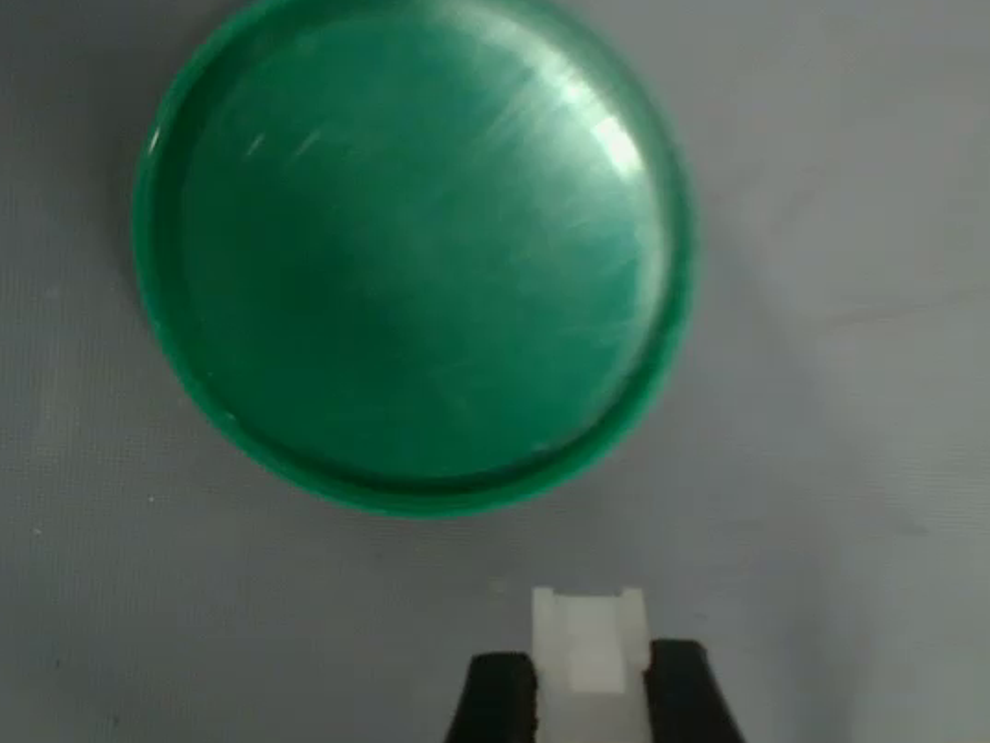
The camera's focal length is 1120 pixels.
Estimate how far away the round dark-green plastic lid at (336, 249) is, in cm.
17.7
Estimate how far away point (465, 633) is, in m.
0.21
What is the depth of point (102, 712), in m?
0.21
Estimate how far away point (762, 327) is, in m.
0.19
